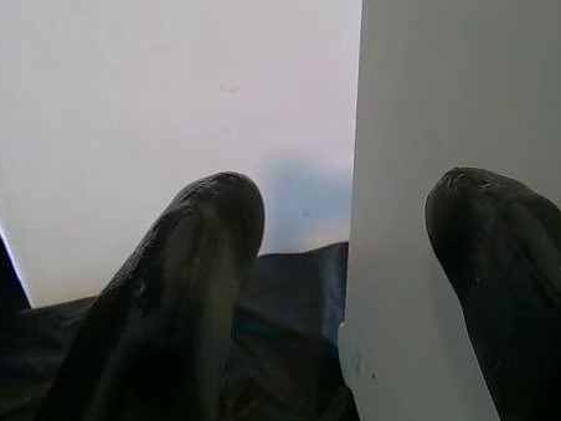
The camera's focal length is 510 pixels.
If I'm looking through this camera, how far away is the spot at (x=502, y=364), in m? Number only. 0.072
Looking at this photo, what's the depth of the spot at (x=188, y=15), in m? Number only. 0.433
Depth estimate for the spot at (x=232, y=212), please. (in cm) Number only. 8.6
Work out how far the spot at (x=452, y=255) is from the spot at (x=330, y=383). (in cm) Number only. 40.0
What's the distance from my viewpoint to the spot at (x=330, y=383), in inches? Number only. 18.1
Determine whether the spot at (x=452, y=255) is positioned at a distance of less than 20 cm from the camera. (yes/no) Yes.
